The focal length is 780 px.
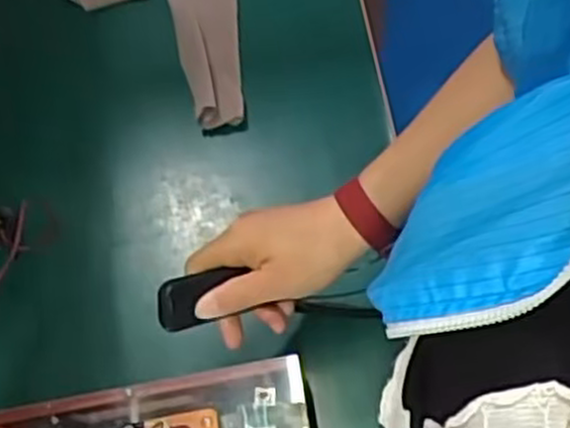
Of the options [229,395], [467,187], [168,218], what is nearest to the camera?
[467,187]

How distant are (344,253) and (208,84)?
26.9 cm

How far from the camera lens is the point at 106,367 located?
66.1 cm

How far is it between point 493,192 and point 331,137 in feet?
1.477

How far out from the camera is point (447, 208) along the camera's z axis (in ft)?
1.009

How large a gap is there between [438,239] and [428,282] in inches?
0.70

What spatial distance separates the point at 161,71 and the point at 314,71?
13.6 cm

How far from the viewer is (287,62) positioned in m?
0.703

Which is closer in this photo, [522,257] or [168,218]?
[522,257]

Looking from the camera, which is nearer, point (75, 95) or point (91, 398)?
point (91, 398)

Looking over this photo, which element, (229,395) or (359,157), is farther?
(359,157)

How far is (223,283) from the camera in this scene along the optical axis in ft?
1.653

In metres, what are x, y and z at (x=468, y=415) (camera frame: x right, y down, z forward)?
(0.066, 0.072, 0.276)

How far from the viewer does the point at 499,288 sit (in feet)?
0.877

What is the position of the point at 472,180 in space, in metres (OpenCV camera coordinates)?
(0.072, -0.013, 0.296)

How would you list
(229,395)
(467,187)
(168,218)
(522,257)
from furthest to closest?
(168,218), (229,395), (467,187), (522,257)

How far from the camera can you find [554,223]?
9.72 inches

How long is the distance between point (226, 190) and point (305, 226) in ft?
0.675

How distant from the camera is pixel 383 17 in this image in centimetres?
127.7

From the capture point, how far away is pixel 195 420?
20.32 inches

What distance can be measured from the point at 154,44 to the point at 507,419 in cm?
53.6

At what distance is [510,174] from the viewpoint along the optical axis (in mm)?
273

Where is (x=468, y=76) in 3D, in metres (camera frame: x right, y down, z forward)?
(0.114, -0.085, 0.474)
